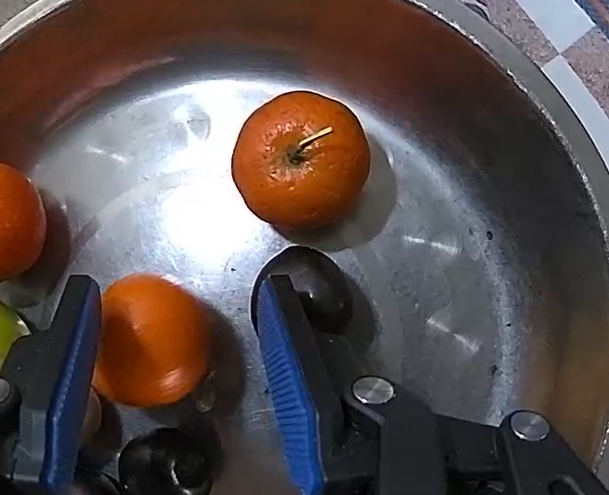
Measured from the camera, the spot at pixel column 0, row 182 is 140mm away.
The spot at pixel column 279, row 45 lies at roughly 155mm from the camera.
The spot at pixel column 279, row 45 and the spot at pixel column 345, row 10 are 26mm apart.
